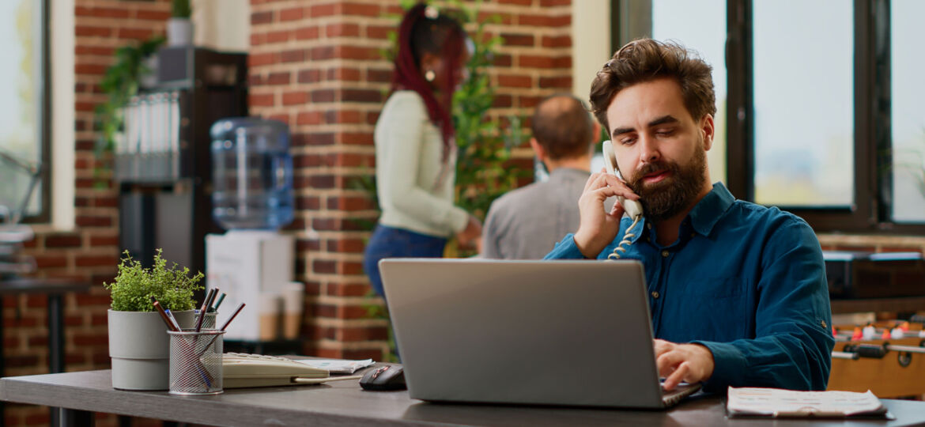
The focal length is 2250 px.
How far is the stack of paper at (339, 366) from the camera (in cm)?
364.0
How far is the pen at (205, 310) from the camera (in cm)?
339.8
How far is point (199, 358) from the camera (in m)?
3.331
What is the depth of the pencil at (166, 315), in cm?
336.3
